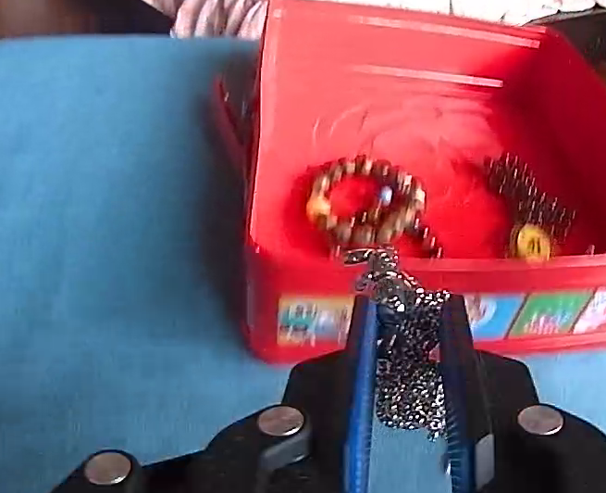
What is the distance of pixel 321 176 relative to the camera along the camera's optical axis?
0.325 metres

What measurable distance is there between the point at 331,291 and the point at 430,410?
95mm

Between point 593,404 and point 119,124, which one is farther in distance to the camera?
point 119,124

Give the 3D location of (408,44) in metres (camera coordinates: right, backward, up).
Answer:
(0.075, -0.392, 0.146)

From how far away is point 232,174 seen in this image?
0.330 m

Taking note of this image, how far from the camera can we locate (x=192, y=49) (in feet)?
1.411

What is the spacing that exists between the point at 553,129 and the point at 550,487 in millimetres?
379

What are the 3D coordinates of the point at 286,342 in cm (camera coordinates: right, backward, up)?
(-0.7, -23.1, -3.9)

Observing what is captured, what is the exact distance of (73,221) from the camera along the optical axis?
0.291 m

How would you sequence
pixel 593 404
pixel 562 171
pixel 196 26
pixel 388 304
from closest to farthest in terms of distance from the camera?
pixel 388 304, pixel 593 404, pixel 562 171, pixel 196 26

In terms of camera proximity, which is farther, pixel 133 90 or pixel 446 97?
pixel 446 97

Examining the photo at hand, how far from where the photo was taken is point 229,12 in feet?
3.190

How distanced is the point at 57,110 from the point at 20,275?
144 mm

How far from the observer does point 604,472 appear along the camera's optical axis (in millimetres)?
60

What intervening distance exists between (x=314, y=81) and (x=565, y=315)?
261 millimetres

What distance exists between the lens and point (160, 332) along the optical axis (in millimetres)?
250

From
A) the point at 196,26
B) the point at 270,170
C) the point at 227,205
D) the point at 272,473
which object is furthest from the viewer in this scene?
the point at 196,26

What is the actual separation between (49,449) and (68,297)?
78 millimetres

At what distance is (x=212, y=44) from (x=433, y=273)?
1.037 ft

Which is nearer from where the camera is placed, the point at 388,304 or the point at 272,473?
the point at 272,473

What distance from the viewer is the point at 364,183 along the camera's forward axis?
0.332m

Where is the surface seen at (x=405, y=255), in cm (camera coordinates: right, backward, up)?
(5.3, -29.5, -0.5)

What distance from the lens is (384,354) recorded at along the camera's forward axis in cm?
12.4
